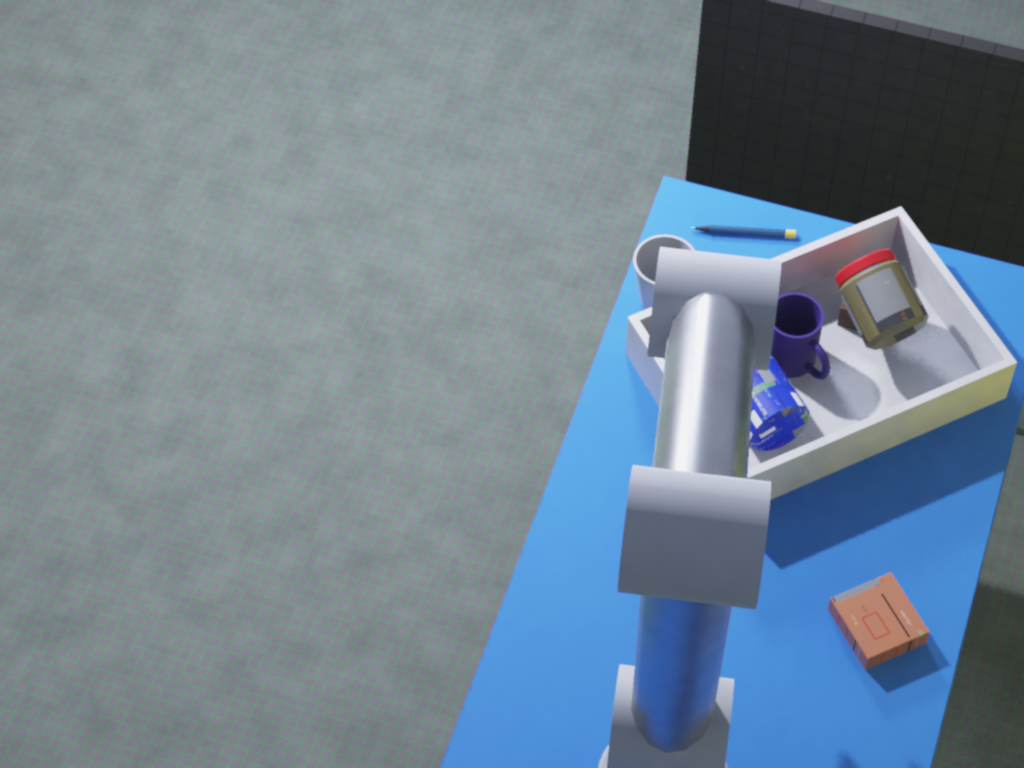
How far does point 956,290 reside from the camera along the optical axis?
2821 mm

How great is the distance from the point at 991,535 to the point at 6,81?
1783 mm

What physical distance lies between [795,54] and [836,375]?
0.459 metres

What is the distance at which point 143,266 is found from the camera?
3720 millimetres

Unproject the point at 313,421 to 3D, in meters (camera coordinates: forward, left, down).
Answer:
(3.555, 0.300, 0.057)

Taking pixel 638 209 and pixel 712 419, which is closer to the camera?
pixel 712 419

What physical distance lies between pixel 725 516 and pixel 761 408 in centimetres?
79.6

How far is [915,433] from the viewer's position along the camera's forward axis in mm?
2785

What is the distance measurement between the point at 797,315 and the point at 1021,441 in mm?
832

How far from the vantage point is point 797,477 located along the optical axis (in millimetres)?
2731

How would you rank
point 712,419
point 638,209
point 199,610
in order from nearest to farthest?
1. point 712,419
2. point 199,610
3. point 638,209

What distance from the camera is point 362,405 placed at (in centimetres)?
357.1

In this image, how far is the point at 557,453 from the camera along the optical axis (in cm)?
352.2

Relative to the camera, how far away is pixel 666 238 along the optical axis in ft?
9.398

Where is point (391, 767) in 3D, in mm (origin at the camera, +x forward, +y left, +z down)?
(3235, 166, 528)

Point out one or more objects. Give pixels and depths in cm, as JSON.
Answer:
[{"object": "jar", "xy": [881, 299], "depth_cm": 276.8}, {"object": "pen", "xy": [747, 231], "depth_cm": 295.5}]

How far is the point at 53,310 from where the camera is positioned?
3672mm

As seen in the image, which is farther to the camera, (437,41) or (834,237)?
(437,41)
